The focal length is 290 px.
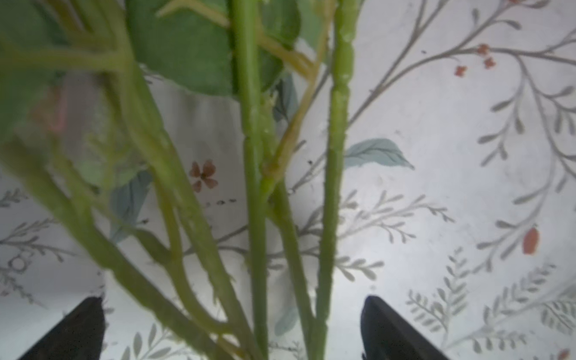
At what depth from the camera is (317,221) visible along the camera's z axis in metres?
0.116

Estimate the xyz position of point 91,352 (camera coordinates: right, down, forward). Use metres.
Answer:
(-0.058, 0.048, 0.082)

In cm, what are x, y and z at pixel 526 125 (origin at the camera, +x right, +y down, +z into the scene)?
(9.0, -2.1, 12.6)

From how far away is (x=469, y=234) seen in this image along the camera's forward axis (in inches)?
5.39

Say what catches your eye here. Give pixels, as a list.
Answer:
- stems (250,170)

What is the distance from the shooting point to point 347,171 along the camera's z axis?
112 mm

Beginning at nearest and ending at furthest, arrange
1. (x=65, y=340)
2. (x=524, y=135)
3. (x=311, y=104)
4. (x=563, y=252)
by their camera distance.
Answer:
(x=65, y=340) → (x=311, y=104) → (x=524, y=135) → (x=563, y=252)

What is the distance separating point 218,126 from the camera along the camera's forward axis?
95 mm

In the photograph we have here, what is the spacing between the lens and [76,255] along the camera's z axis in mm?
95

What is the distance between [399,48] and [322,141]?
0.039m

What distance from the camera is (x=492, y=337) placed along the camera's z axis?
16.0 cm

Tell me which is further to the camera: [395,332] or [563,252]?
[563,252]

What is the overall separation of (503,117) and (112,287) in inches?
6.24

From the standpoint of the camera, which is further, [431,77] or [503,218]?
[503,218]

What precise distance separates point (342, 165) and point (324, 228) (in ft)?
0.079

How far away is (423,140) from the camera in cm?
11.7

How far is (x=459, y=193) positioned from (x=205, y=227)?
3.96 inches

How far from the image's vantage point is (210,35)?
6.4 cm
